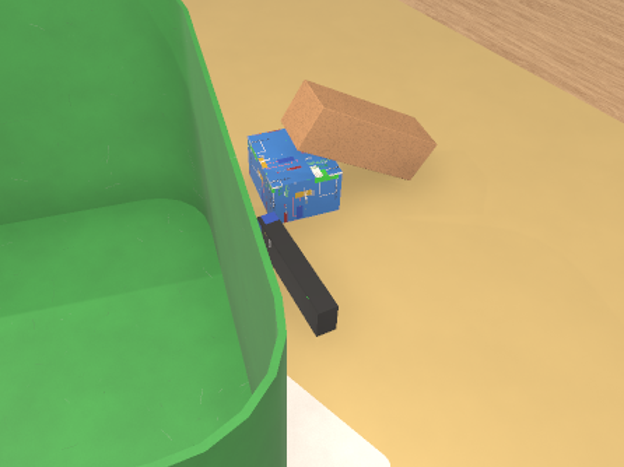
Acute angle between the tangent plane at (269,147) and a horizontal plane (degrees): 0
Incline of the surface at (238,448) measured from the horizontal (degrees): 90
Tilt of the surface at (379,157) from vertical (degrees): 0
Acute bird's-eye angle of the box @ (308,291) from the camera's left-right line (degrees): 62
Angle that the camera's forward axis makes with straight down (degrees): 44
